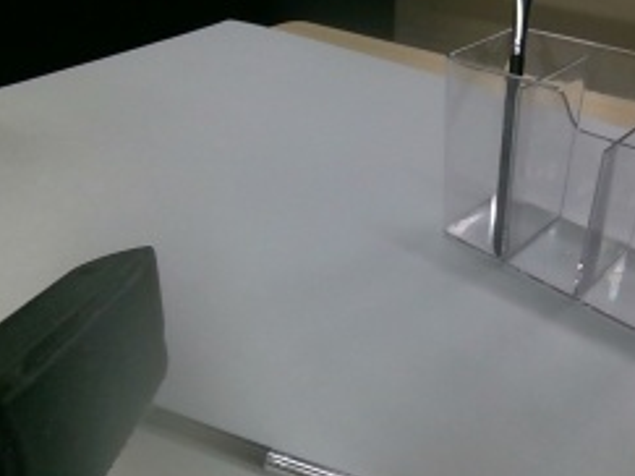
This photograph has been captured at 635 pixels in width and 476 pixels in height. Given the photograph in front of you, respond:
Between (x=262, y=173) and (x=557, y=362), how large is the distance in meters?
0.228

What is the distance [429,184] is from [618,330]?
0.497 feet

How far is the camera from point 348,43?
667mm

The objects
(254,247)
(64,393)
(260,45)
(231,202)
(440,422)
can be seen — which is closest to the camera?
(64,393)

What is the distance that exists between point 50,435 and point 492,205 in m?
0.239

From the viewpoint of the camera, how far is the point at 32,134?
1.547 ft

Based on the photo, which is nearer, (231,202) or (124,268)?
(124,268)

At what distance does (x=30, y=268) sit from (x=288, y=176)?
6.22 inches

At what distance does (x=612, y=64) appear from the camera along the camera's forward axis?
249 millimetres

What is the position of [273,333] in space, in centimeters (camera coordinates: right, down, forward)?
(-2.0, 4.4, 26.5)

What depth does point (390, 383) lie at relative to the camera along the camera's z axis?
0.234 m

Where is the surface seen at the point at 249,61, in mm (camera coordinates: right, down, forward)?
(-66, -176, 573)

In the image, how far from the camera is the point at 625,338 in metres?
0.237

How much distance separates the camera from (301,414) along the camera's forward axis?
227 mm

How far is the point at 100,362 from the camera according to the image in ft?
0.246

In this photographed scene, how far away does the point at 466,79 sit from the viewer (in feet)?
0.819

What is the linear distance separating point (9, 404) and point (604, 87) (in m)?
0.273

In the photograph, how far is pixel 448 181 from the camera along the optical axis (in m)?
0.290

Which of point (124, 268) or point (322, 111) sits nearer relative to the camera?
point (124, 268)

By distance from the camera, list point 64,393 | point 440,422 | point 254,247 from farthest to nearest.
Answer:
point 254,247 → point 440,422 → point 64,393

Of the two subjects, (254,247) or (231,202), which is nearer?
(254,247)

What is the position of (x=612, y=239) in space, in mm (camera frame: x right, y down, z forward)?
(124, 1, 227)
